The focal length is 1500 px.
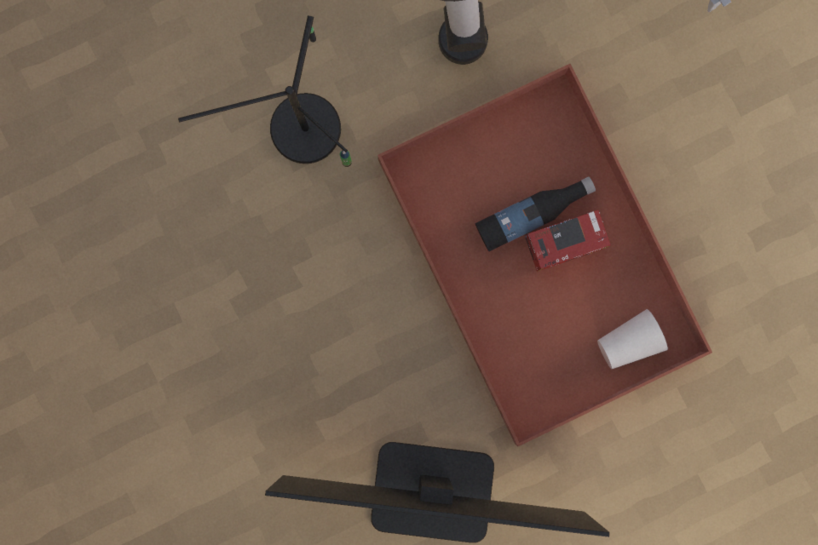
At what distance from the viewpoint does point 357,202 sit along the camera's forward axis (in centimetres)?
286.6

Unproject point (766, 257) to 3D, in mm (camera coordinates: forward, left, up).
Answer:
(2862, -681, 28)

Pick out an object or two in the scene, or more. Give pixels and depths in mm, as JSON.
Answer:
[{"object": "cup", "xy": [633, 341], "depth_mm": 2770}, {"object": "monitor", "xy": [434, 496], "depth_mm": 2555}]

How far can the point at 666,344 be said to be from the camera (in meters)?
2.78

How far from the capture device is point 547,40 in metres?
2.89

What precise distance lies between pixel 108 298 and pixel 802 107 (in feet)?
4.51

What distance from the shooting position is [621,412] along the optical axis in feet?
9.33

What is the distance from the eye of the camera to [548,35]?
2887 millimetres

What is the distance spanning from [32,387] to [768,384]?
1394mm

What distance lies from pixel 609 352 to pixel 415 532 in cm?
49.7

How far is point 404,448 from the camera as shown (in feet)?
9.28

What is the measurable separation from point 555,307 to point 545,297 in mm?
27

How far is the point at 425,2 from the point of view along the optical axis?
113.80 inches

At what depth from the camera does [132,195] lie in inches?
112.84

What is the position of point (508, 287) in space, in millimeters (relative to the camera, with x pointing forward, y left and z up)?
(2854, -189, -28)
